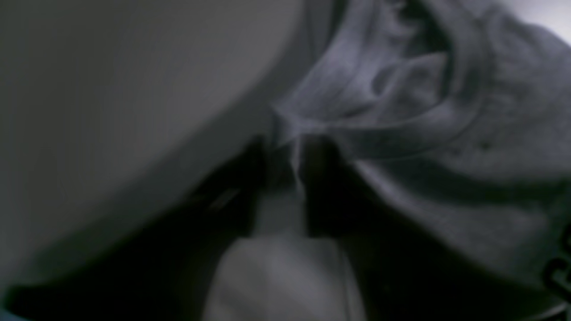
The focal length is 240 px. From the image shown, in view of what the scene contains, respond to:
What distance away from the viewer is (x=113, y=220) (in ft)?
0.510

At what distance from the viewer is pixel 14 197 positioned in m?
0.155

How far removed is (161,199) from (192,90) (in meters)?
0.077

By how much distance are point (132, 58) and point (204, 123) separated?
0.070 m

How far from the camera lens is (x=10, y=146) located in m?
0.158

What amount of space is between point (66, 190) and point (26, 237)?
1.52 inches

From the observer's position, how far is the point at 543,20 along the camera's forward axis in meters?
0.181

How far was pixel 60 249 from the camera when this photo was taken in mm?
152

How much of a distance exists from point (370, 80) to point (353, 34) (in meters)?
0.036

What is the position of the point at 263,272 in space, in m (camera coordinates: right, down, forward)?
(-0.017, 0.071, 0.156)

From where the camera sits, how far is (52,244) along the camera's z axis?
0.499ft

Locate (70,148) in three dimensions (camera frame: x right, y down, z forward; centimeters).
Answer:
(-14.7, -1.0, 16.0)

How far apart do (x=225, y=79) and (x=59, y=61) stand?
0.116m

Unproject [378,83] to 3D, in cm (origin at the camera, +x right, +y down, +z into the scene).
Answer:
(6.2, -5.6, 16.9)

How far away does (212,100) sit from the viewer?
0.555ft

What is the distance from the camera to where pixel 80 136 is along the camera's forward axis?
0.161 meters

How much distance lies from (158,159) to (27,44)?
0.413ft

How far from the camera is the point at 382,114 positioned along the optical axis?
16.6cm
